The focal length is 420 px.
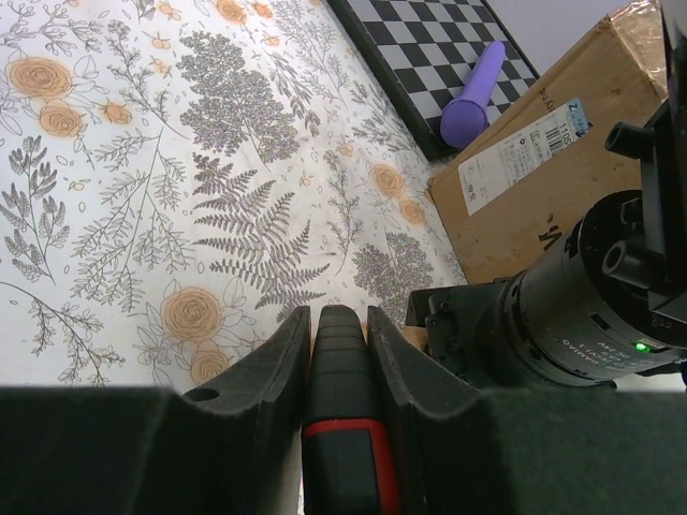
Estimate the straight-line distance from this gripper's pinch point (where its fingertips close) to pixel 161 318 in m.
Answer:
0.184

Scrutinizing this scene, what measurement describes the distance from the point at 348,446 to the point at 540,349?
121mm

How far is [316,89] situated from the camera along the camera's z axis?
1.451 feet

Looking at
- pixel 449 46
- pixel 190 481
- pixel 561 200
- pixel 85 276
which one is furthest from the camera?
pixel 449 46

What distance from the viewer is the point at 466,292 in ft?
0.787

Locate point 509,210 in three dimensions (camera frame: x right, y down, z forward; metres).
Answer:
(0.146, -0.045, 0.370)

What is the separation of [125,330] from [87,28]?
264mm

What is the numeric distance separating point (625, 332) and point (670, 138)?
64 mm

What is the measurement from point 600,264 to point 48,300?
295mm

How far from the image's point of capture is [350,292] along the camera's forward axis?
1.180 feet

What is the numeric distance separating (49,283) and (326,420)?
10.03 inches

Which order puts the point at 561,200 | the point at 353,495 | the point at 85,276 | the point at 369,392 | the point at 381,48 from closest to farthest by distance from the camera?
1. the point at 353,495
2. the point at 369,392
3. the point at 85,276
4. the point at 561,200
5. the point at 381,48

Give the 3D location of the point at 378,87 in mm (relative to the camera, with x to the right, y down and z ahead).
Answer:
(40, -204, 489)

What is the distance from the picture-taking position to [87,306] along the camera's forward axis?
26.8 centimetres

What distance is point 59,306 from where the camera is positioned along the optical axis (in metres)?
0.261

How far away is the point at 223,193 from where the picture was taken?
0.345 meters

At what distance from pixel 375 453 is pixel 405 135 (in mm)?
438

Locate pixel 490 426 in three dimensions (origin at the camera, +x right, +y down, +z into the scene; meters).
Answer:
(0.013, 0.014, 0.037)

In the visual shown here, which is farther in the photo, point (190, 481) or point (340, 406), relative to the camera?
point (340, 406)

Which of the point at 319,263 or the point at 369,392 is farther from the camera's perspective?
the point at 319,263

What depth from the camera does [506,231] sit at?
37.5cm

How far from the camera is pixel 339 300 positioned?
351 millimetres

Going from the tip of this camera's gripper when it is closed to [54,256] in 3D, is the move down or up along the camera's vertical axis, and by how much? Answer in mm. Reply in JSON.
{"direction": "up", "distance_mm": 23}

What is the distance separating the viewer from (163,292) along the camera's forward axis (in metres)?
0.292

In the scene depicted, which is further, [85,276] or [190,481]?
[85,276]

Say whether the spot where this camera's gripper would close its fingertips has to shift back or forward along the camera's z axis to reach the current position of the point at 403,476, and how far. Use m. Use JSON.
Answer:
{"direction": "back", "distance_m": 0.081}

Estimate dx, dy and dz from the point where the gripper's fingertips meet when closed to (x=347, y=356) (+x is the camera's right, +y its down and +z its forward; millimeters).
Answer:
(2, 5, -40)
